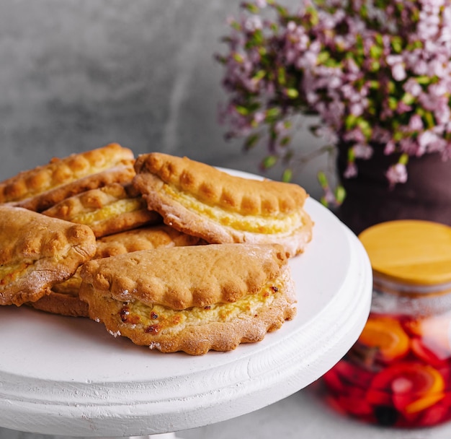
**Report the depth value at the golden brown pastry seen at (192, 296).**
539 mm

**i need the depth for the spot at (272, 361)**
541 mm

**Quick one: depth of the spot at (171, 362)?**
531 mm

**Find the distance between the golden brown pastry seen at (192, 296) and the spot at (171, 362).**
38 mm

